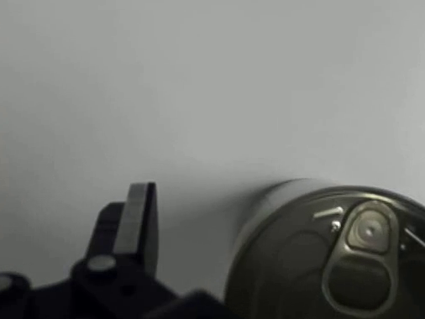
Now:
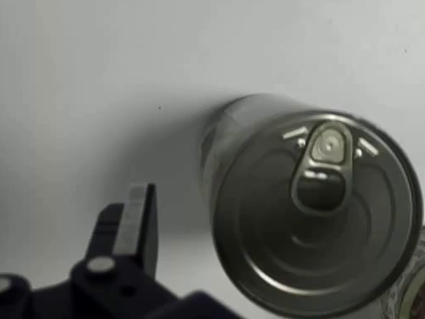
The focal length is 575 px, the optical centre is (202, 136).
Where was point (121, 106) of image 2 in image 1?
hidden
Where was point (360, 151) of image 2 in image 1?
moved
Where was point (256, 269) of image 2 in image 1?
out of view
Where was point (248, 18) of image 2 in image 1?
[416, 188]
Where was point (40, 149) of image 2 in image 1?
out of view
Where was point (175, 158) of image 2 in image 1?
out of view
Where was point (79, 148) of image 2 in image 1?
out of view
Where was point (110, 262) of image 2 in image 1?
on the gripper
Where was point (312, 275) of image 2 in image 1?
out of view
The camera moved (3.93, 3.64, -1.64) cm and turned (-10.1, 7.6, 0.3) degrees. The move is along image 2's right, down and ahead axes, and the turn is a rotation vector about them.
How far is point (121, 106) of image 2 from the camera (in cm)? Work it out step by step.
Same point in image 1: hidden, so can't triangulate
Depth ≈ 29.5 cm
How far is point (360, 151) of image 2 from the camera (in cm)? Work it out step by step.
Same point in image 1: it moved, so can't triangulate
Depth ≈ 15.0 cm
